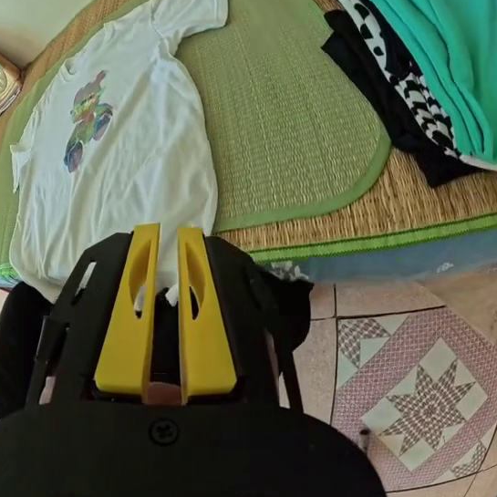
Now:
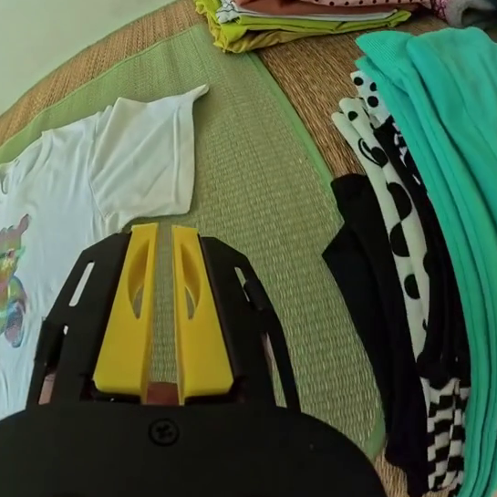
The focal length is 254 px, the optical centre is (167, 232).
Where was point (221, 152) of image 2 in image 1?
[251, 12]
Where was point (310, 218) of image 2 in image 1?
[312, 34]
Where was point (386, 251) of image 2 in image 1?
[358, 36]
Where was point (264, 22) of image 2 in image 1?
out of view
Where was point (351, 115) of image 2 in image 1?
out of view
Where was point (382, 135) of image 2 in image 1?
out of view
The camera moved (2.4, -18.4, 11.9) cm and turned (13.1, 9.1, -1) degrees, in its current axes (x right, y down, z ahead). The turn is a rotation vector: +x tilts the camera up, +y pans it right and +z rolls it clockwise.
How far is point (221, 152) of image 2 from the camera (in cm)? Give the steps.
In image 1: (251, 12)
Lens distortion: too large to triangulate
Depth by eye ≈ 28.1 cm
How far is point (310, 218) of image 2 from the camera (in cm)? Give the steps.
In image 1: (312, 34)
Lens distortion: too large to triangulate
Depth by eye ≈ 20.7 cm
